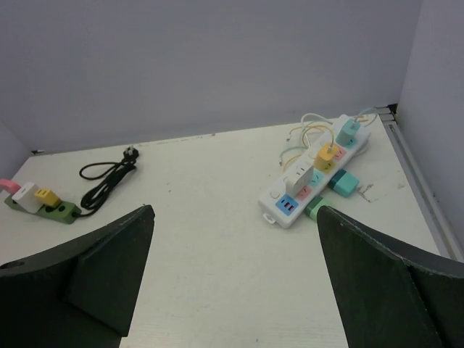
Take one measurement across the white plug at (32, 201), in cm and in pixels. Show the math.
Real size ~ 6.3 cm
Opposite edges: (20, 189), (40, 208)
Apparent size = sqrt((40 - 20)**2 + (208 - 189)**2) = 28 px
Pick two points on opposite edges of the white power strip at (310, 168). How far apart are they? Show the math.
Real size ~ 7.9 cm
Opposite edges: (298, 158), (326, 183)
Apparent size = sqrt((326 - 298)**2 + (183 - 158)**2) = 38 px
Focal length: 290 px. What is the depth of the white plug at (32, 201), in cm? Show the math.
Depth = focal length * real size / apparent size = 290 * 6.3 / 28 = 65.2 cm
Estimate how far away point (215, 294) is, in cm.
50.3
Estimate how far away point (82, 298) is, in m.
0.081
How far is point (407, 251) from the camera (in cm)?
8.5
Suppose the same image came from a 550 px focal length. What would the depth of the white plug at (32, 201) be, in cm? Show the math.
Depth = focal length * real size / apparent size = 550 * 6.3 / 28 = 123.8 cm
